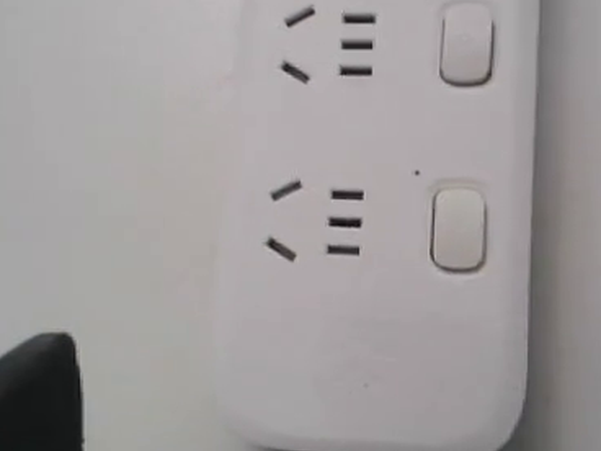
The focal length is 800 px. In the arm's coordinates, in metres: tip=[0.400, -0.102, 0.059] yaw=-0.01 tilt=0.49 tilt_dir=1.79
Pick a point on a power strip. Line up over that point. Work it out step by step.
Power strip: at (373, 308)
Going straight down, the gripper lands at: (381, 384)
Gap right in the picture ~ -0.002 m
Gap up in the picture ~ 0.016 m
Picture right, in the arm's axes = (cos(yaw), sin(yaw)) = (cos(-0.01), sin(-0.01)) = (1.000, -0.010)
Picture up, in the arm's axes = (-sin(yaw), cos(yaw)) = (0.010, 1.000)
Move = gap right * picture right + gap up * picture up = -0.002 * (1.000, -0.010) + 0.016 * (0.010, 1.000) = (-0.002, 0.016) m
Goal = tip + move = (0.400, -0.102) + (-0.002, 0.016) = (0.398, -0.086) m
Distance to move = sqrt((-0.002)**2 + 0.016**2) = 0.016 m
Lined up before moving (within 0.02 m)? 0.016 < 0.02, so yes
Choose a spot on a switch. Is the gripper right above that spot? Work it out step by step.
Switch: at (461, 213)
Going straight down, the gripper lands at: (381, 384)
Gap right in the picture ~ 0.018 m
Gap up in the picture ~ 0.037 m
Picture right, in the arm's axes = (cos(yaw), sin(yaw)) = (cos(-0.01), sin(-0.01)) = (1.000, -0.010)
Picture up, in the arm's axes = (-sin(yaw), cos(yaw)) = (0.010, 1.000)
Move = gap right * picture right + gap up * picture up = 0.018 * (1.000, -0.010) + 0.037 * (0.010, 1.000) = (0.018, 0.037) m
Goal = tip + move = (0.400, -0.102) + (0.018, 0.037) = (0.418, -0.065) m
Distance to move = sqrt(0.018**2 + 0.037**2) = 0.041 m
Lined up (within 0.02 m)? 0.041 >= 0.02, so no
